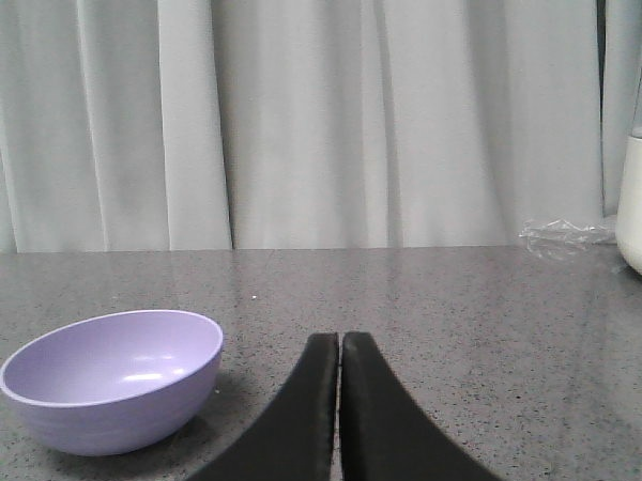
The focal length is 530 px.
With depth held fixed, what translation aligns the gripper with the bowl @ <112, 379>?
Left: 162 millimetres, then down: 162 millimetres.

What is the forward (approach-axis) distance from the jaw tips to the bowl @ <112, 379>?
225 millimetres.

